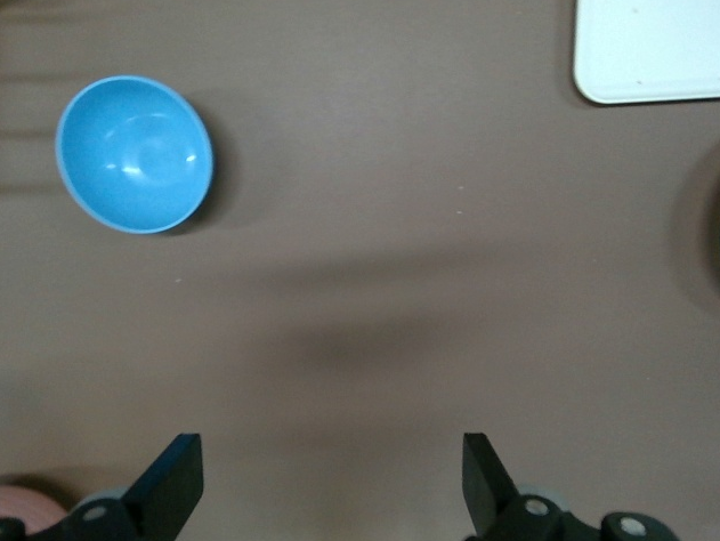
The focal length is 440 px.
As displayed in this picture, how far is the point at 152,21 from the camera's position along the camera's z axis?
16.16 inches

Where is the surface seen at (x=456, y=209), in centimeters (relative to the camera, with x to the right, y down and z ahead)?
(9.8, -6.2, 45.0)

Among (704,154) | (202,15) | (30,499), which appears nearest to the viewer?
(202,15)

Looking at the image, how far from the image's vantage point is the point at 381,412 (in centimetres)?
49.9

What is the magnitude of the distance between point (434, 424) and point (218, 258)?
11.87 inches

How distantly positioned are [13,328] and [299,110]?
1.274 feet

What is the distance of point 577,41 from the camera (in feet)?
1.361

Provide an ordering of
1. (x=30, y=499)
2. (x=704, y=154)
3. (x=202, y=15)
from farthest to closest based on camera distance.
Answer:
(x=30, y=499), (x=704, y=154), (x=202, y=15)

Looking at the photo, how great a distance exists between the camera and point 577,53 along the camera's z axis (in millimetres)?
417

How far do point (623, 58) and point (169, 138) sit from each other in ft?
1.442

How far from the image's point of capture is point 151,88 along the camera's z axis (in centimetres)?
38.1

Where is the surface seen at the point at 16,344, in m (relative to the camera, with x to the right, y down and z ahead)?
(-0.376, 0.081, 0.480)

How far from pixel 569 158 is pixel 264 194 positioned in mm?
308

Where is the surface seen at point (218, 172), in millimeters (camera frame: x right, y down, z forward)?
(-141, -97, 442)

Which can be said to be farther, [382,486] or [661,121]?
[382,486]

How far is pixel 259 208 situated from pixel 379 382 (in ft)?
0.750

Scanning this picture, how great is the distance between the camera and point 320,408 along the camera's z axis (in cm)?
49.8

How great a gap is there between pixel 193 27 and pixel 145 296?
0.885ft

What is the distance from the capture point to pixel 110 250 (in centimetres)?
45.8

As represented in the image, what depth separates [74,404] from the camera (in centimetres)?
49.6

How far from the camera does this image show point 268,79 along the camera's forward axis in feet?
1.384

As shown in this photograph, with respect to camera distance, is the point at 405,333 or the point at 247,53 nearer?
the point at 247,53

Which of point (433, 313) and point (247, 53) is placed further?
point (433, 313)
